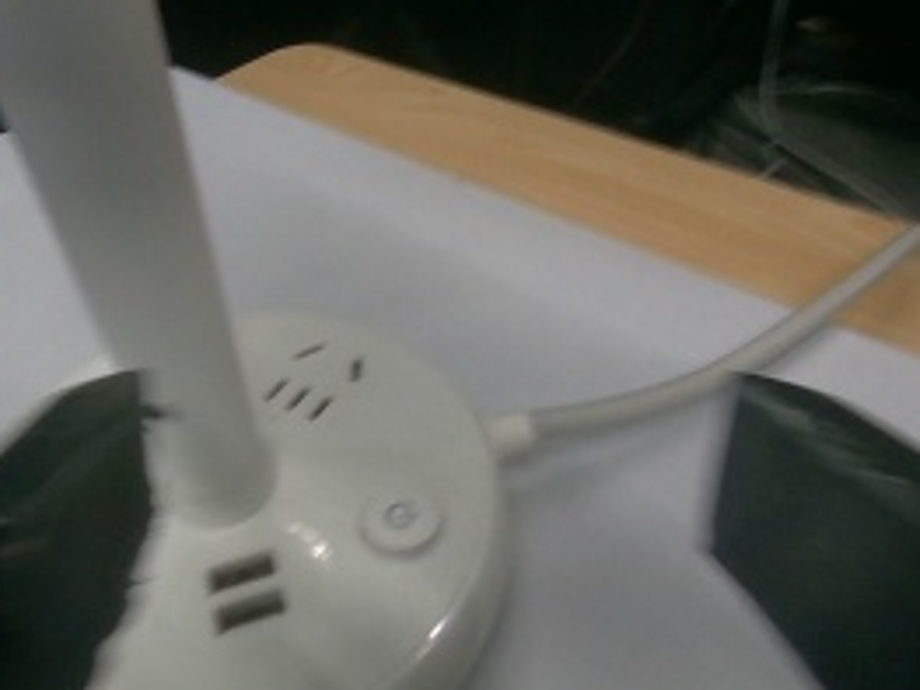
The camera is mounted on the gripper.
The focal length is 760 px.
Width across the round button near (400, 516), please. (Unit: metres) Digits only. 0.015
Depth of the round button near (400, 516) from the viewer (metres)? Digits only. 0.150
